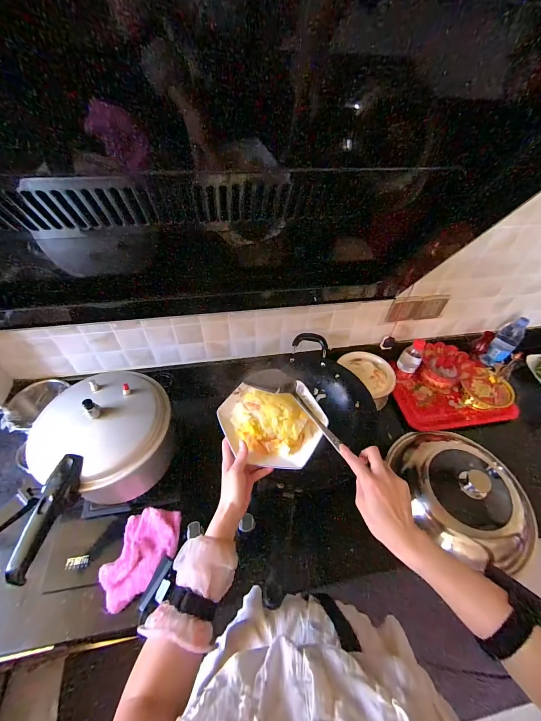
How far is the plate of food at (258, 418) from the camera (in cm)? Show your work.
Edge pixels: (219, 423), (328, 423)
True size ≈ 22.1 cm
Size in pixels = 328 - 219 = 109 px
Focal length ≈ 290 px
Depth = focal length × true size / size in pixels = 290 × 22.1 / 109 = 58.8 cm
